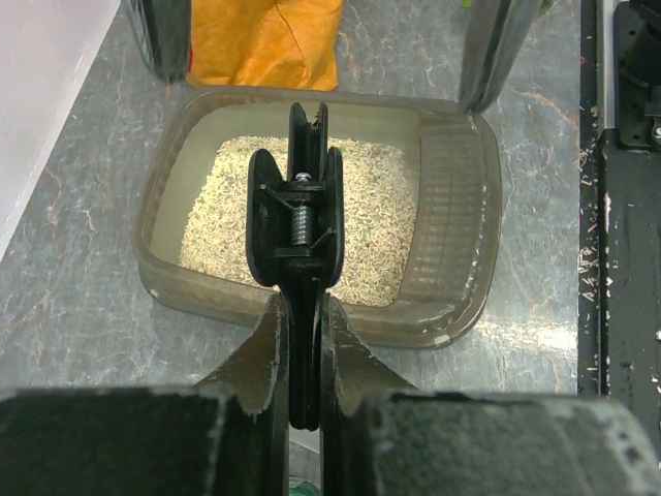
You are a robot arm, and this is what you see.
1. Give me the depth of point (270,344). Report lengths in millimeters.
Its depth is about 100 millimeters.
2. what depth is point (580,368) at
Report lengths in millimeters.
Looks like 412 millimeters.
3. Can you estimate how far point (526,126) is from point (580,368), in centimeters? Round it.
Roughly 27 centimeters in a straight line.
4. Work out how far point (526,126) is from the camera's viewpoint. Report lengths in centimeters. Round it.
The depth is 51 centimeters.
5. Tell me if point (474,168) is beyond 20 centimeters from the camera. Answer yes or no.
Yes
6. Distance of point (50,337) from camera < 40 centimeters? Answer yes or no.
No
